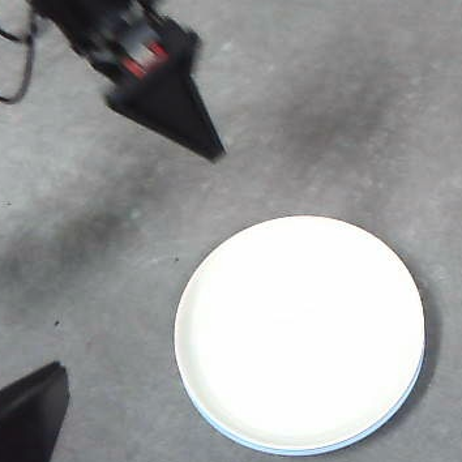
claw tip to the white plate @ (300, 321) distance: 386 mm.
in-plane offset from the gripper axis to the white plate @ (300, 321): Right: 15 mm / down: 179 mm.
